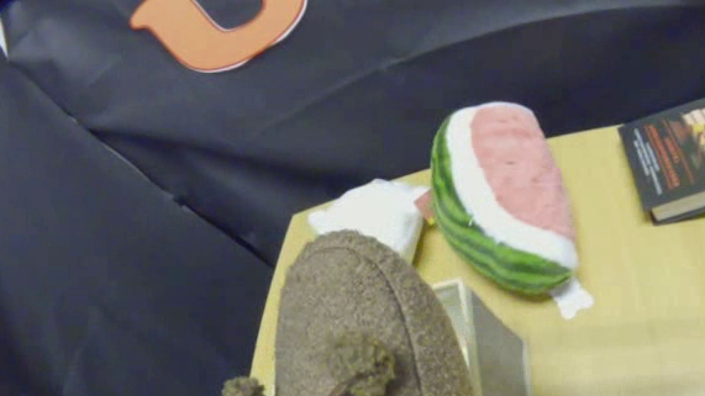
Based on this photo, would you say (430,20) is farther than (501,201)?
Yes

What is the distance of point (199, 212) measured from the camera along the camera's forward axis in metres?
1.05

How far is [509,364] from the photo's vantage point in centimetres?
30.0

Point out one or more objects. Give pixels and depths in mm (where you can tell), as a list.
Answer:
- plush watermelon slice (503,198): 376 mm
- pale storage box (503,383)
- fuzzy brown shoe (364,370)

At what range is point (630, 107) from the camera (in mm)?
594

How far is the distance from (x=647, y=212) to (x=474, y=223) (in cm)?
23.3

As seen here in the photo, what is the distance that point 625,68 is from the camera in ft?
1.79

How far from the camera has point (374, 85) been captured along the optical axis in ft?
2.33

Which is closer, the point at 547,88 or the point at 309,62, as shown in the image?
the point at 547,88

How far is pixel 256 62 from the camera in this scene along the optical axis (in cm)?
71.0

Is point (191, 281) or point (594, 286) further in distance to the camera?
point (191, 281)

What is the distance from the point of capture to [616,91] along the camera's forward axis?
584 millimetres

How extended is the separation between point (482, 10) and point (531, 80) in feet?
0.57

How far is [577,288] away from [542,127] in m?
0.43

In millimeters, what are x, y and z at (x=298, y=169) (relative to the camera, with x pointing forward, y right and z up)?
(892, -123, 77)

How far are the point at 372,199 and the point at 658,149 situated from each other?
0.38 m

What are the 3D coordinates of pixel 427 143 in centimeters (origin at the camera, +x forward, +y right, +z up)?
(77.8, 14.1, 12.5)

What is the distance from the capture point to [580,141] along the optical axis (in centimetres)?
55.2
